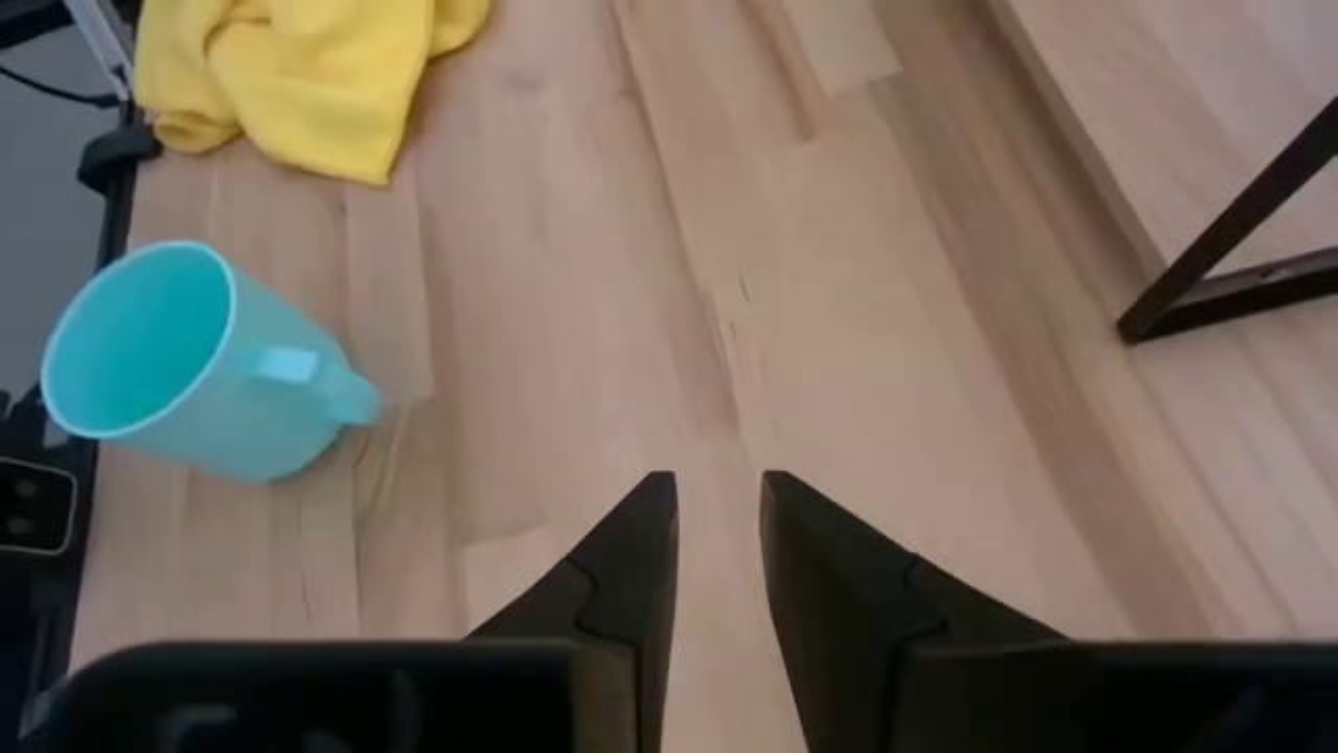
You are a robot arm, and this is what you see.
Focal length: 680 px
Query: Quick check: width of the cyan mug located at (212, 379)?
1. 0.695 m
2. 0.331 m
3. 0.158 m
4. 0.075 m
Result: 4
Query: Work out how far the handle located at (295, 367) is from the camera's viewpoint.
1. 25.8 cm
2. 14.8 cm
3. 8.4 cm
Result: 1
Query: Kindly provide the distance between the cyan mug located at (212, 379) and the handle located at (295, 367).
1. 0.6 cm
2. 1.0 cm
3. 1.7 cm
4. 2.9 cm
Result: 4
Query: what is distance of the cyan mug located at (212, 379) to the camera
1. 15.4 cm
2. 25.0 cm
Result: 2
